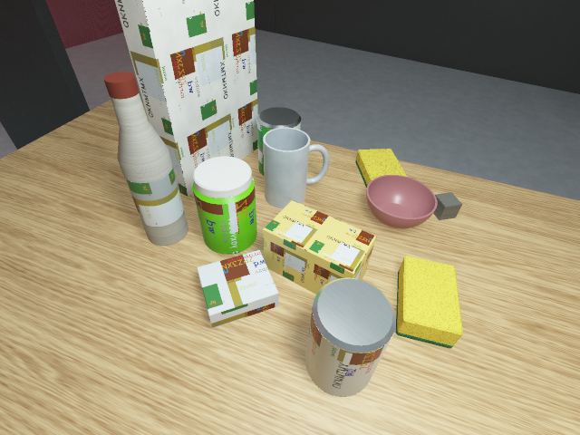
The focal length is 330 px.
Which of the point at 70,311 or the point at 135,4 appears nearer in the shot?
the point at 135,4

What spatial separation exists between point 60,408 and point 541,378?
503 mm

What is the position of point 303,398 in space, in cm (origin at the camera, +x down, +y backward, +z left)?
(18.6, -34.1, -1.4)

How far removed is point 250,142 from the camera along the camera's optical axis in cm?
65.2

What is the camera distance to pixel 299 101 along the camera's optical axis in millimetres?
2405

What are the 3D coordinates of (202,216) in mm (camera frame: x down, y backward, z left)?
(-2, -431, 114)

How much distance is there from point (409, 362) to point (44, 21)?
4.722ft

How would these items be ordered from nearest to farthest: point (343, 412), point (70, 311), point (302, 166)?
point (343, 412) < point (70, 311) < point (302, 166)

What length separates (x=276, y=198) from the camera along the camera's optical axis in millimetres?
537

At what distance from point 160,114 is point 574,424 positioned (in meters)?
0.603

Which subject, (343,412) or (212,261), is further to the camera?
(212,261)

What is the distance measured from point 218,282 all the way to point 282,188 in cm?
18.6

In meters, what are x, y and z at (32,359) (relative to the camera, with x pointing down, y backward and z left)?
(0.154, -0.361, 0.280)

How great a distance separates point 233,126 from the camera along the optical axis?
588 mm

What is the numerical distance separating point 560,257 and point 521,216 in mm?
91

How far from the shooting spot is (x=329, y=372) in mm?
310

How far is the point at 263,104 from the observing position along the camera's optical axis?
2354 mm

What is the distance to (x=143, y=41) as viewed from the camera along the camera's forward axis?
405 millimetres

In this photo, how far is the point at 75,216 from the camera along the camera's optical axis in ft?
1.715

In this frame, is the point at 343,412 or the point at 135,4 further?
the point at 135,4

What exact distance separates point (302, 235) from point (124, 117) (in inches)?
9.39

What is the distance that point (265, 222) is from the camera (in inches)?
20.71

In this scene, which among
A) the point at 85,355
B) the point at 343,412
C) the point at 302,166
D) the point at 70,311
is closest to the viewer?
the point at 343,412
